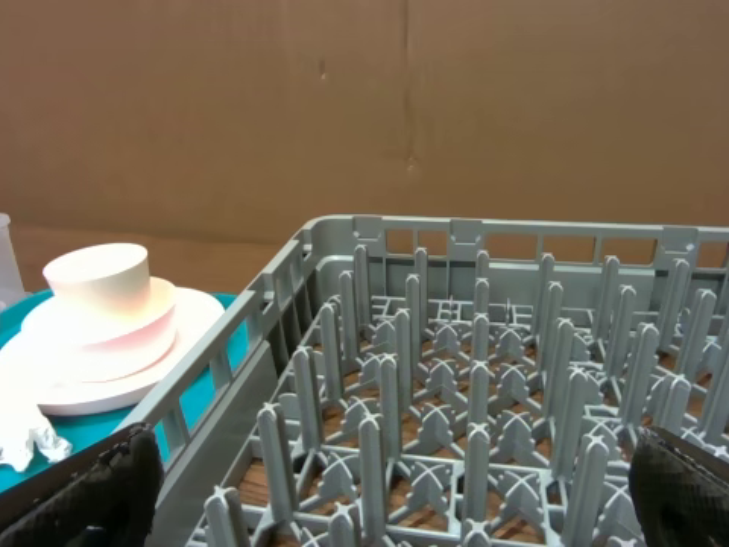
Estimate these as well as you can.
Is point x=47, y=142 farther from the camera than point x=421, y=331, or is it the other way around? Reply in plain English.
Out of point x=47, y=142 and point x=421, y=331, the one further from the camera is point x=47, y=142.
How far is point x=164, y=230 located from point x=421, y=331? Reply in plain English.
The actual distance between point x=164, y=230 and point x=421, y=331 is close to 0.499 m.
Out of point x=454, y=252 and point x=347, y=391, which is closer in? Reply in plain English.
In this photo, of point x=454, y=252 and point x=347, y=391, the one closer to the camera is point x=347, y=391.
Would you say point x=164, y=230 is behind point x=526, y=262, depth-wise, from the camera's view?
yes
Point x=512, y=521 closer than 0.2 m to the lens?
no
